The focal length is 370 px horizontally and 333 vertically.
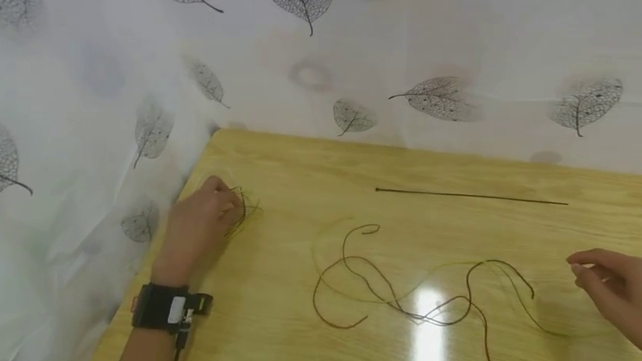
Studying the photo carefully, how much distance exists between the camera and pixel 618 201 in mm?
579

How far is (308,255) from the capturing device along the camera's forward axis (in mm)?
592

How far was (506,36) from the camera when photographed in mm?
418

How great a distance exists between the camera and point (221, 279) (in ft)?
1.93

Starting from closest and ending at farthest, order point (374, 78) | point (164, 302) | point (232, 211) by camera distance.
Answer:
point (164, 302) < point (374, 78) < point (232, 211)

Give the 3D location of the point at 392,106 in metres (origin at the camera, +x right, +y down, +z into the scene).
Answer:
(0.113, -0.130, 0.574)

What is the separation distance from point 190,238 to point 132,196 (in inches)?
4.85

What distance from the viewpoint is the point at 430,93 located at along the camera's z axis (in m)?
0.54

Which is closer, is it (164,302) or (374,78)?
(164,302)

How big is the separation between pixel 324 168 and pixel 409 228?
0.611 ft

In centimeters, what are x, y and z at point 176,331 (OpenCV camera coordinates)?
(-17.4, 20.1, 47.2)

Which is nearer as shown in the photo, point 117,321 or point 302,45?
point 302,45

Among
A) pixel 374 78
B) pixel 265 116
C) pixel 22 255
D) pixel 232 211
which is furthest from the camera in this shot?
pixel 265 116

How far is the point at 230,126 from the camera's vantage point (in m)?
0.76

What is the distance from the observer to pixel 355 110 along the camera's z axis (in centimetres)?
61.1

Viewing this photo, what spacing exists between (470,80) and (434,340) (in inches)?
15.14

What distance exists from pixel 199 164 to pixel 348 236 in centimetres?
32.4

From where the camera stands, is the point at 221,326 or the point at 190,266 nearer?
the point at 190,266

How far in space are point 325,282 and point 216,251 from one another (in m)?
0.17

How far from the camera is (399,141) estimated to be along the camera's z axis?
2.163 ft

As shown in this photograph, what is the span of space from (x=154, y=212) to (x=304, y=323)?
11.72 inches

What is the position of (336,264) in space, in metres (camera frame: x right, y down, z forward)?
(0.023, 0.138, 0.579)

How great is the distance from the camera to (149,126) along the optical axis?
0.58 m
